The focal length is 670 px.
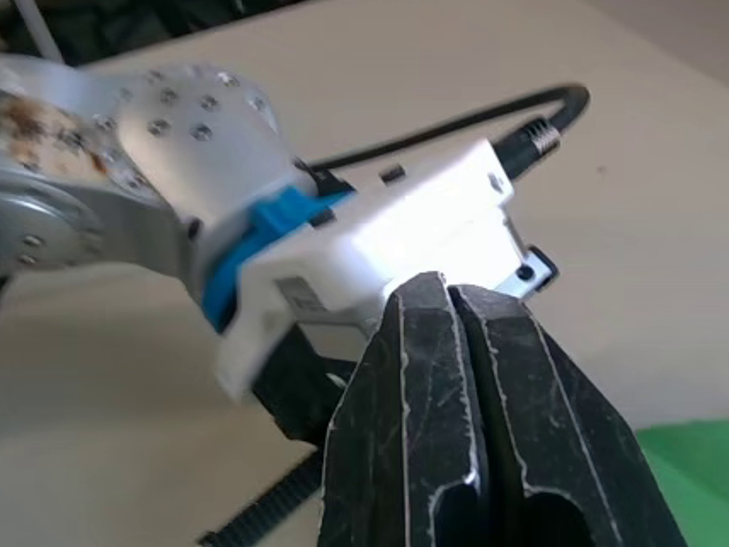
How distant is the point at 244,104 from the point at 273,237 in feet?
0.203

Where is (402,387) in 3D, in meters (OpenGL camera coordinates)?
(0.004, -0.011, -0.067)

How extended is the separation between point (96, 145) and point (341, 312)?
4.54 inches

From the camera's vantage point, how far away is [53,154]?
0.202 meters

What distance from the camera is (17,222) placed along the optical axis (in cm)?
20.2

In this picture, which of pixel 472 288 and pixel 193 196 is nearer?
pixel 472 288

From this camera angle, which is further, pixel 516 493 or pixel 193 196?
pixel 193 196

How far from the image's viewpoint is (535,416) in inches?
2.53

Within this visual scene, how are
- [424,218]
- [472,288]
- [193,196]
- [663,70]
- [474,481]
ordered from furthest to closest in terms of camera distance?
[663,70] → [193,196] → [424,218] → [472,288] → [474,481]

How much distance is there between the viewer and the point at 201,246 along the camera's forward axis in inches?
7.33

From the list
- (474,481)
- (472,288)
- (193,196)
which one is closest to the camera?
(474,481)

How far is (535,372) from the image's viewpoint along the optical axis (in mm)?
70

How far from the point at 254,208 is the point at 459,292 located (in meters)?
0.111

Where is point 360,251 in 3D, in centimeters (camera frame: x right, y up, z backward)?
(-0.1, 0.4, -12.9)

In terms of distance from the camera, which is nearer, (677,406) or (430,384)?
(430,384)

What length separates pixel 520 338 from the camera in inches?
2.94

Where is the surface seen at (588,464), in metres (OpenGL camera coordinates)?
(0.020, -0.017, -0.061)

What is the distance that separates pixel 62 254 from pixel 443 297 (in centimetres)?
16.9

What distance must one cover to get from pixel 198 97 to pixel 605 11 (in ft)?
1.138

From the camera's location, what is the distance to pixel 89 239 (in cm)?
21.3

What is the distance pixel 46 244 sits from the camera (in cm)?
21.0

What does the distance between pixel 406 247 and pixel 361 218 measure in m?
0.011

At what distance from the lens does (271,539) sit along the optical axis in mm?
203
